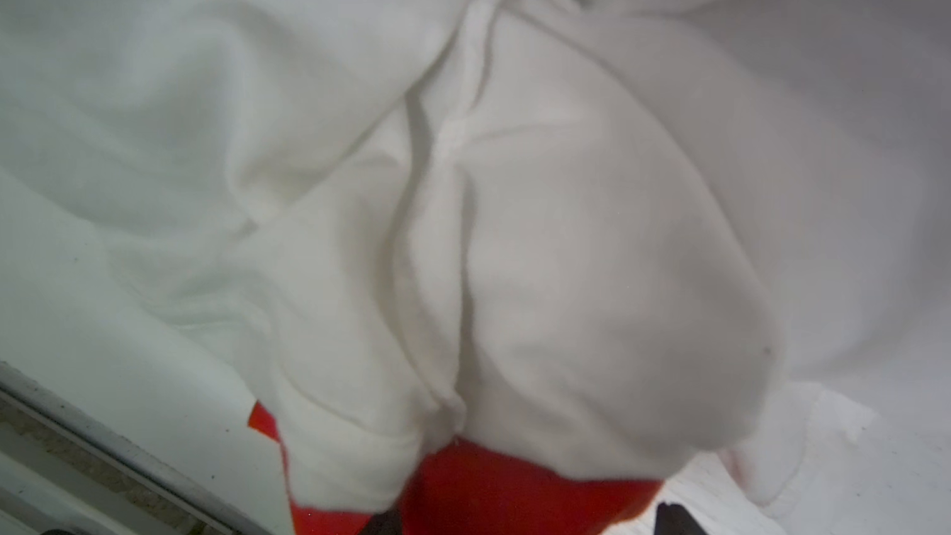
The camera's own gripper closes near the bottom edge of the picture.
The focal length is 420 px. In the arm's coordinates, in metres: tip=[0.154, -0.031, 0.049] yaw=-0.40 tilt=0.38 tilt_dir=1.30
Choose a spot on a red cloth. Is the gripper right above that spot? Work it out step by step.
Red cloth: pixel (503, 523)
Going straight down, the gripper lands at: (528, 534)
Gap right in the image ~ -0.004 m
Gap up in the image ~ 0.009 m
Image right, in the arm's axes = (cos(yaw), sin(yaw)) = (cos(-0.40), sin(-0.40)) = (0.921, -0.389)
Image up, in the arm's axes = (-sin(yaw), cos(yaw)) = (0.389, 0.921)
Move = gap right * image right + gap up * image up = -0.004 * (0.921, -0.389) + 0.009 * (0.389, 0.921) = (0.000, 0.010) m
Goal = tip + move = (0.154, -0.031) + (0.000, 0.010) = (0.154, -0.021) m
Distance to move = sqrt(0.000**2 + 0.010**2) = 0.010 m
Lined up (within 0.02 m)? 0.010 < 0.02, so yes
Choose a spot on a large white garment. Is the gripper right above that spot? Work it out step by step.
Large white garment: pixel (604, 196)
Going straight down, the gripper lands at: (528, 534)
Gap right in the image ~ 0.014 m
Gap up in the image ~ 0.067 m
Image right, in the arm's axes = (cos(yaw), sin(yaw)) = (cos(-0.40), sin(-0.40)) = (0.921, -0.389)
Image up, in the arm's axes = (-sin(yaw), cos(yaw)) = (0.389, 0.921)
Move = gap right * image right + gap up * image up = 0.014 * (0.921, -0.389) + 0.067 * (0.389, 0.921) = (0.039, 0.056) m
Goal = tip + move = (0.154, -0.031) + (0.039, 0.056) = (0.193, 0.025) m
Distance to move = sqrt(0.039**2 + 0.056**2) = 0.068 m
Lined up (within 0.02 m)? 0.068 >= 0.02, so no
